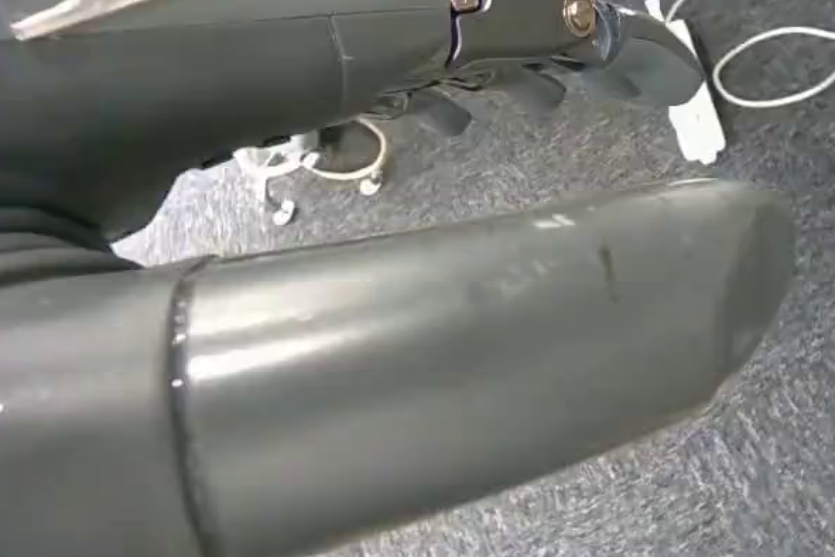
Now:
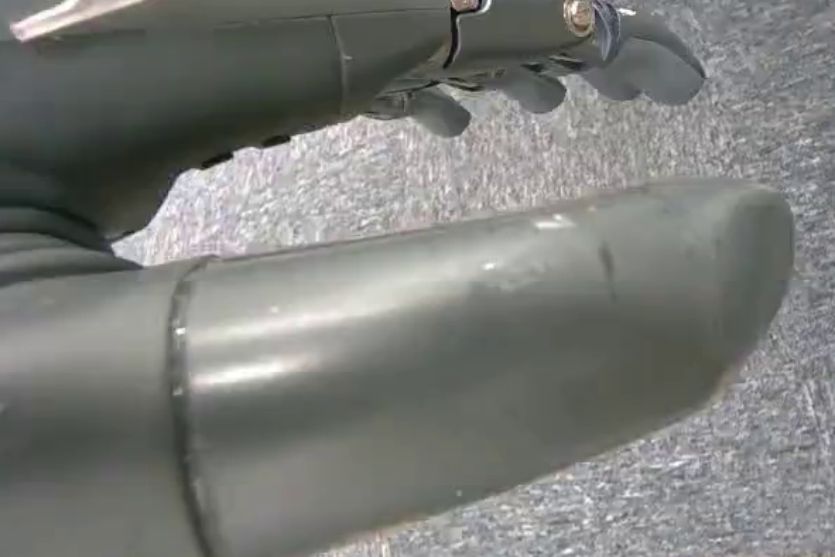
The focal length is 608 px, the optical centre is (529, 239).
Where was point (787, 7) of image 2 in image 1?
[589, 147]
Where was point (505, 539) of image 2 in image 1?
out of view
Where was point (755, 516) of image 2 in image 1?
out of view
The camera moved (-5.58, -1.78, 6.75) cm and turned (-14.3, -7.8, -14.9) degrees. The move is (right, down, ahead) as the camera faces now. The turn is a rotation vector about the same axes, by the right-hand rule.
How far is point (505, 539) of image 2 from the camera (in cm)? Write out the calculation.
In image 1: out of view, so can't triangulate
Estimated depth ≈ 64.1 cm
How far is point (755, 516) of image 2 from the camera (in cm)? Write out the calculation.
In image 1: out of view, so can't triangulate
Estimated depth ≈ 54.7 cm
